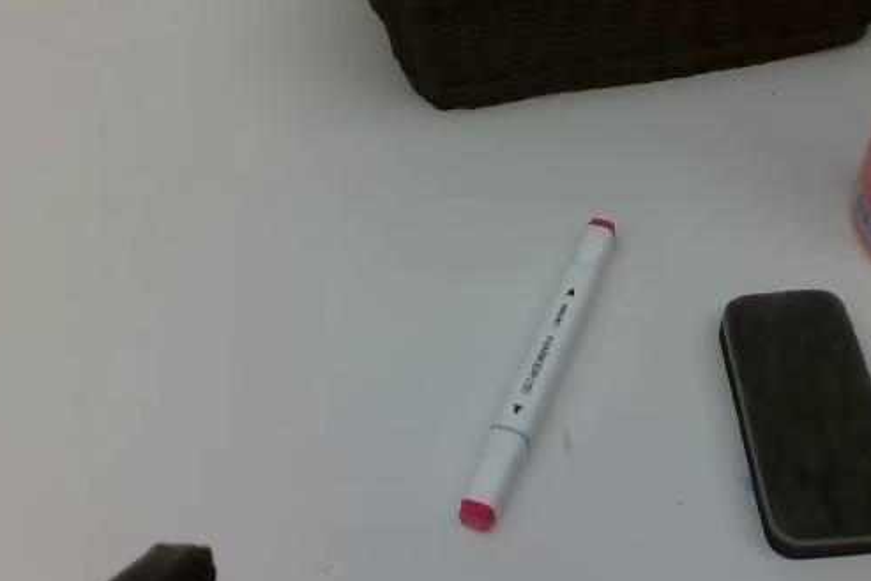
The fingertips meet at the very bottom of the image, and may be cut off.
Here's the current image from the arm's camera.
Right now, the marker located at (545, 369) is 32.6 cm from the gripper tips.
